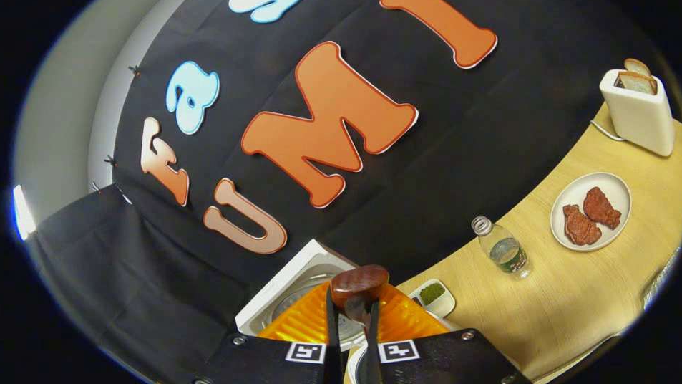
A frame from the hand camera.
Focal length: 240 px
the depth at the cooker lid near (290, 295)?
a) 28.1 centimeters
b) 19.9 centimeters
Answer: a
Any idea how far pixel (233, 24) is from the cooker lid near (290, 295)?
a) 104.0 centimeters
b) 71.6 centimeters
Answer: b
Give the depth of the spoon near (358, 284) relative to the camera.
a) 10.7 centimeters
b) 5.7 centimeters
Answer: a
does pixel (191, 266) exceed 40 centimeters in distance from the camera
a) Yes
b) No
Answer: a
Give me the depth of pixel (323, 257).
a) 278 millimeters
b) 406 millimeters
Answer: a
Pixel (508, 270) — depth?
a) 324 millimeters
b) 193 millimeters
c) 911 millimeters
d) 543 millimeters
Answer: a
